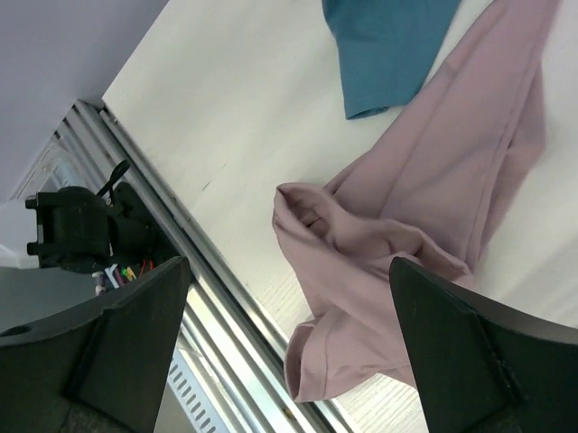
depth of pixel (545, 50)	317 millimeters
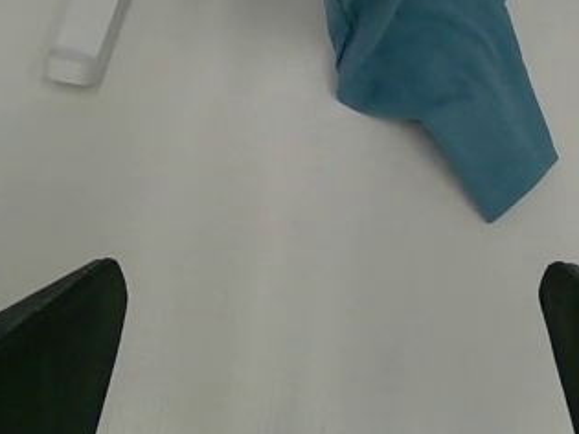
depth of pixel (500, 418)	419 millimeters
